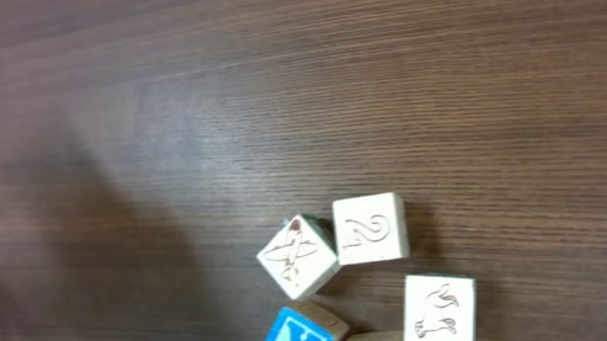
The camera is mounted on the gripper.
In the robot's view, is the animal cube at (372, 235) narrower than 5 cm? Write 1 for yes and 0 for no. 1
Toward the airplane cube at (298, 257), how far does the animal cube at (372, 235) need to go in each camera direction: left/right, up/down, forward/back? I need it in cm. 3.4 cm left, 1.1 cm down, 0.7 cm forward
